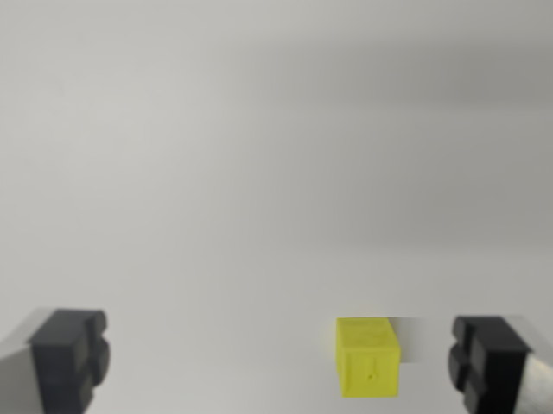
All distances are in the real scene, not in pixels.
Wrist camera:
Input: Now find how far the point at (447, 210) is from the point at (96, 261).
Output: 34.6 cm
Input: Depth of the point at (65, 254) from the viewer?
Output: 43.2 cm
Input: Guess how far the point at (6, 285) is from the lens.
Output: 44.0 cm
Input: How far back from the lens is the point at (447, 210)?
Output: 42.1 cm
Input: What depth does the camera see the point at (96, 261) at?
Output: 43.5 cm
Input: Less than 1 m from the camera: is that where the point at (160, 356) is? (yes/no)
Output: yes
